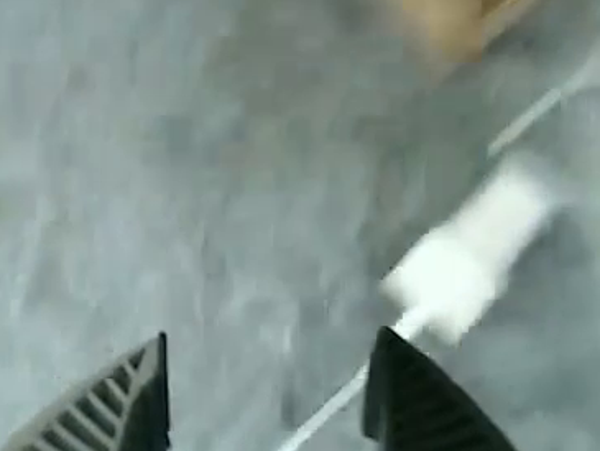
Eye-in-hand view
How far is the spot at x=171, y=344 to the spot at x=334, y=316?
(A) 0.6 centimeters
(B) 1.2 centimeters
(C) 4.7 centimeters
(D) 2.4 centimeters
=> C
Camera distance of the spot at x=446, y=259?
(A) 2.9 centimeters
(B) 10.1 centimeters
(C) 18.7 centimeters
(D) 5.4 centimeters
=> C
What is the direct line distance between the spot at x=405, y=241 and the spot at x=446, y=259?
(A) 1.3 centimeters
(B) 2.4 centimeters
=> A
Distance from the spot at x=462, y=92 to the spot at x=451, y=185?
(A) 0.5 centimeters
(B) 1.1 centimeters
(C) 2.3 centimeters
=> C
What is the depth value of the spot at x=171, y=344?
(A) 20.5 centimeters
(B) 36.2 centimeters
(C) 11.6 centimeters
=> A
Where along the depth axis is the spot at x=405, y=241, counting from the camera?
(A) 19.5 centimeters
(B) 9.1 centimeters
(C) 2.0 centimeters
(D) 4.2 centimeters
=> A
